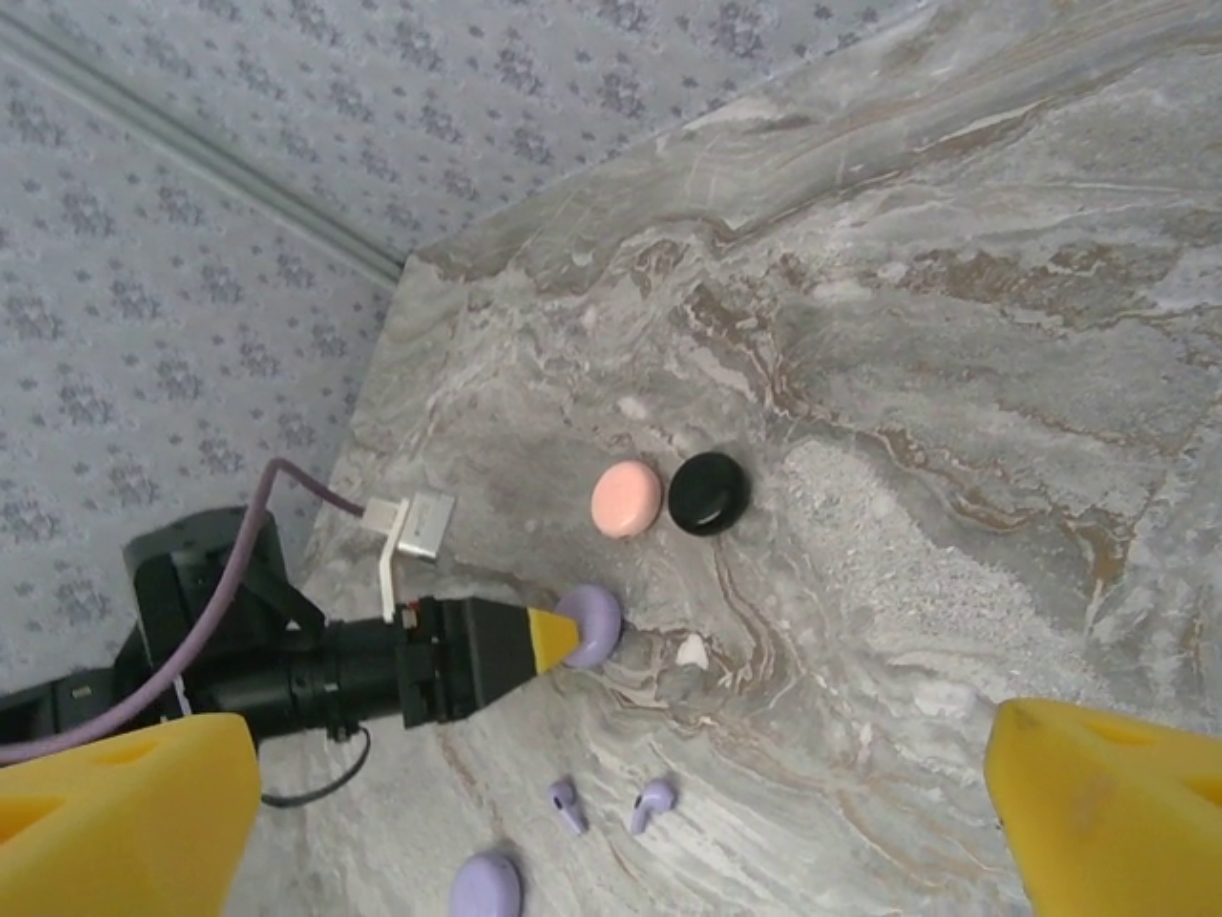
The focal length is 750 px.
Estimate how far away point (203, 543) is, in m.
0.359
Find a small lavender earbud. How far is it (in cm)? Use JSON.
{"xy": [562, 791], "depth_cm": 41.7}
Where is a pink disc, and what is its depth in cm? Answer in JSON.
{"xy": [625, 501], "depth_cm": 45.6}
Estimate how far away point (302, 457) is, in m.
0.862
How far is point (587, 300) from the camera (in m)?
0.599
